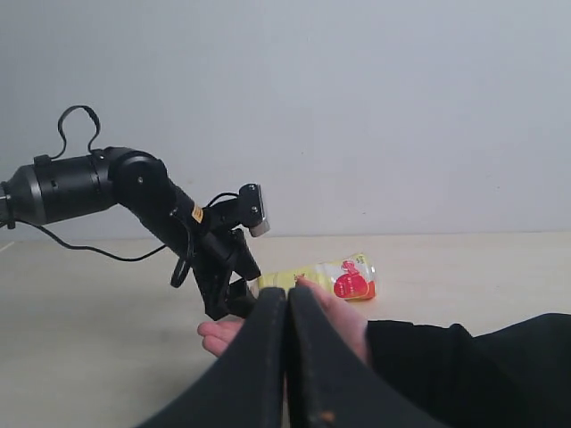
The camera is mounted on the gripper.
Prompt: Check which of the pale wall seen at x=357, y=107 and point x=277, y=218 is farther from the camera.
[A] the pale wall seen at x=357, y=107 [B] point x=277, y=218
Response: B

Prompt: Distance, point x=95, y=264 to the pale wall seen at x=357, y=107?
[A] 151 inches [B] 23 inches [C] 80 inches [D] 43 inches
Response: B

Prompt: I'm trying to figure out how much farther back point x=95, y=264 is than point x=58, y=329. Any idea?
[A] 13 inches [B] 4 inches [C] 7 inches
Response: C

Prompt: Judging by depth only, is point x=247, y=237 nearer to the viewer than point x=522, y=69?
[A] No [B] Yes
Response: A

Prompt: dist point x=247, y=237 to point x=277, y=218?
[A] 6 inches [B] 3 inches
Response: B

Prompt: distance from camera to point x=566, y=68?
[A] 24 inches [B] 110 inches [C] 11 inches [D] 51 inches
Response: A

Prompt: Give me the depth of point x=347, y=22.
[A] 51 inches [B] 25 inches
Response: B

